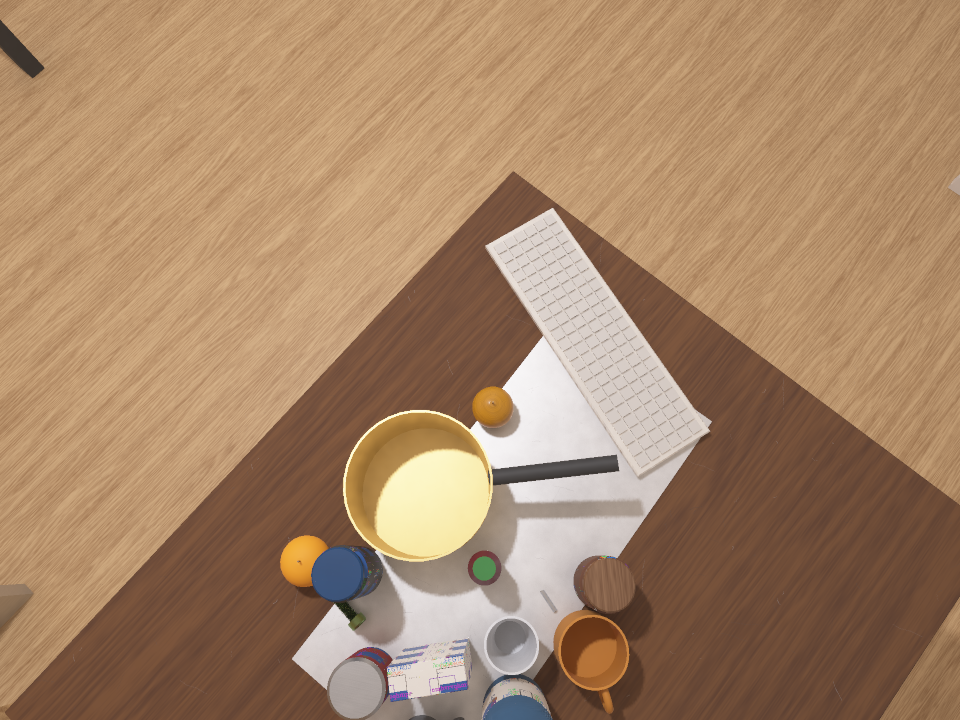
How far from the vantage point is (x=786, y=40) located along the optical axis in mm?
2296

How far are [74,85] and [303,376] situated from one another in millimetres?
1282

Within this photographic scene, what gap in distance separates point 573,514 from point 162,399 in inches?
56.65

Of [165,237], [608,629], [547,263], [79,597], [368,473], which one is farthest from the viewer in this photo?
[165,237]

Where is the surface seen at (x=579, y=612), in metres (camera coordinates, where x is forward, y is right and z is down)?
(0.971, 0.137, 0.349)

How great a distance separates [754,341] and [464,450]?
1.281 metres

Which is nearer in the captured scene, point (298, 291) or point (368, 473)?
point (368, 473)

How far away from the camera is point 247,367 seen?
2.035 m

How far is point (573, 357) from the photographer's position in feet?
3.544

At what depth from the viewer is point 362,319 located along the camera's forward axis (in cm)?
206.7

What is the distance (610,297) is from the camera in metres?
1.108

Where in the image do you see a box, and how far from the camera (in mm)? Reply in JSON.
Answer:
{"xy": [430, 670], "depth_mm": 820}

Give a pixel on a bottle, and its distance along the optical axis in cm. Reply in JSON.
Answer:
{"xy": [484, 568], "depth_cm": 90.9}

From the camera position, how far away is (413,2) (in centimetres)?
236.3

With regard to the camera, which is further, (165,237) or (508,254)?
(165,237)

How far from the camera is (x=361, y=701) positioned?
0.872m

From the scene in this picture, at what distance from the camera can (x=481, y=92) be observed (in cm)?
226.5

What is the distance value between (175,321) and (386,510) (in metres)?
1.332

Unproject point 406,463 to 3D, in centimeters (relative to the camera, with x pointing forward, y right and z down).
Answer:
(105.5, -11.0, 15.5)
